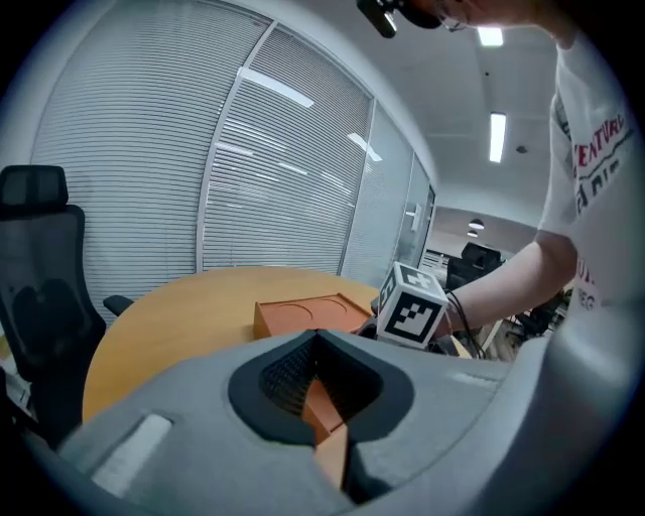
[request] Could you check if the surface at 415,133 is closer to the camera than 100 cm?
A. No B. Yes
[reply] A
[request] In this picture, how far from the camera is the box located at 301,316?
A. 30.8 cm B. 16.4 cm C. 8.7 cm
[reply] A
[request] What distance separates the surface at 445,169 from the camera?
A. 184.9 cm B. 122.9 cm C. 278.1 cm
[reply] C
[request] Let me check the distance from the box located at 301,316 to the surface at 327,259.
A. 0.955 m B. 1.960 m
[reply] A
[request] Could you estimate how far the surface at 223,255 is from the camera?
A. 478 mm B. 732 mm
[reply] B
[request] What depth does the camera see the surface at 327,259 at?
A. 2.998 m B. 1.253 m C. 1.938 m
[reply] B
